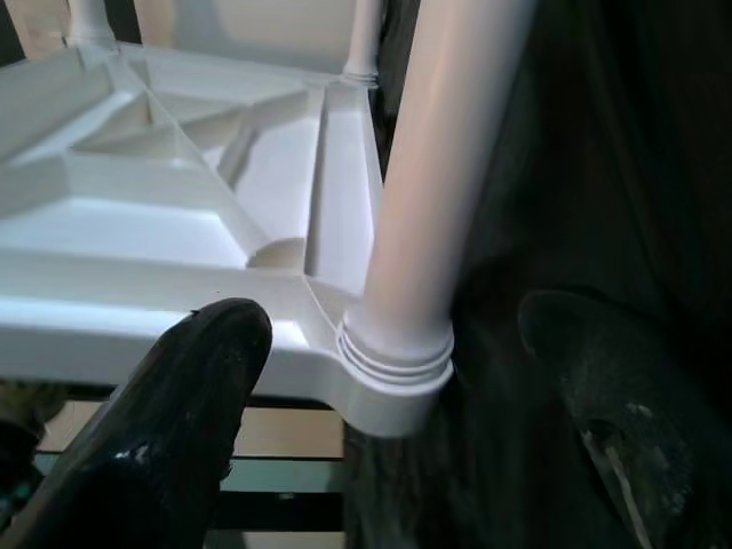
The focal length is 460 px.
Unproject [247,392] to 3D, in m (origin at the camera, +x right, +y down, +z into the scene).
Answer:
(-0.023, 0.024, 0.089)

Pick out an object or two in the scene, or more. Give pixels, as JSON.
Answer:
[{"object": "round white leg", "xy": [440, 172]}, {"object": "corner socket", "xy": [394, 376]}]

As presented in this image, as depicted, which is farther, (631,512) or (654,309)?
(654,309)

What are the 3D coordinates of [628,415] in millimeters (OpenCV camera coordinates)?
(39, 22, 68)

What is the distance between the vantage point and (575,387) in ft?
0.275

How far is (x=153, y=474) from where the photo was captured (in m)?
0.058

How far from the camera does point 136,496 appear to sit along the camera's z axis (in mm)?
56

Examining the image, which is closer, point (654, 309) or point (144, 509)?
point (144, 509)

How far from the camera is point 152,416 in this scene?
0.060 m

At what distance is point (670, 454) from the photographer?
0.061 m

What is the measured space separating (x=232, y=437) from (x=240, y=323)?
20 mm

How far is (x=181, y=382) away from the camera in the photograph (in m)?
0.066

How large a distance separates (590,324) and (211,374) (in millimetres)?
65

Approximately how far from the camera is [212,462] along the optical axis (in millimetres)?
71

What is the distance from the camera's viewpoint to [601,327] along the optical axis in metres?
0.079

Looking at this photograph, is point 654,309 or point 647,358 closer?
point 647,358

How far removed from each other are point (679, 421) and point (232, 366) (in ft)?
0.219
